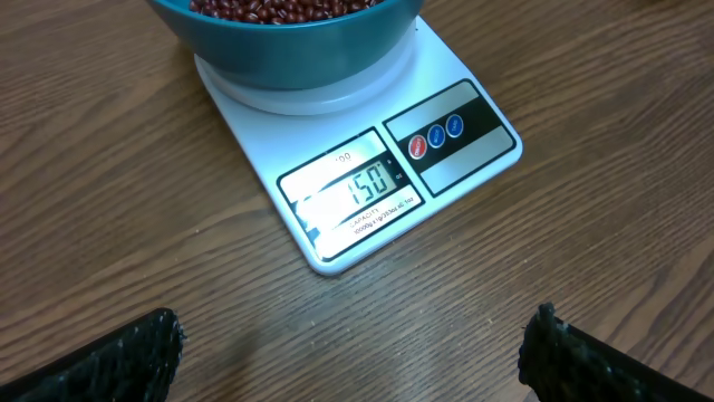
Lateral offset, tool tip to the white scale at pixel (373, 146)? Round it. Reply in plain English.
Taken left-right from the claw, the white scale at pixel (373, 146) is located 1cm to the right.
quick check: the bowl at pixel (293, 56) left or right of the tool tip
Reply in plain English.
Relative to the gripper, the bowl at pixel (293, 56) is on the left.
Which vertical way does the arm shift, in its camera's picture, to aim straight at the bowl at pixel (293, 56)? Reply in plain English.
For the fingers to point right at the bowl at pixel (293, 56), the wrist-cam view says move up.
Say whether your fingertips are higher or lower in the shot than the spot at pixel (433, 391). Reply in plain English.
In the shot, the fingertips appear higher than the spot at pixel (433, 391).
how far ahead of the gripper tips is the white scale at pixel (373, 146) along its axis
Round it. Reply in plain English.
To be level with the white scale at pixel (373, 146), the gripper must still advance 14cm.
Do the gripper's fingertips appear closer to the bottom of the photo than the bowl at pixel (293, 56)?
Yes.
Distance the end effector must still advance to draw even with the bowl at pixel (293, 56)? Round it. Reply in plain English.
Measured along the approach axis, the fingertips are short of the bowl at pixel (293, 56) by 10cm.
